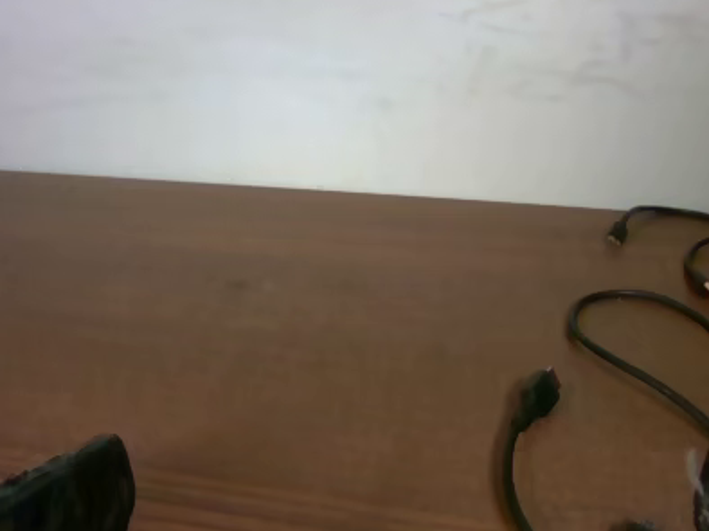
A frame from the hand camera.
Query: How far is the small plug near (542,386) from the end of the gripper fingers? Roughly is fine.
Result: Around 28 centimeters
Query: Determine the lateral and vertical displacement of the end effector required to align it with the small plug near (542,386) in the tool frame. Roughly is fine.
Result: Right by 8 centimeters, down by 15 centimeters
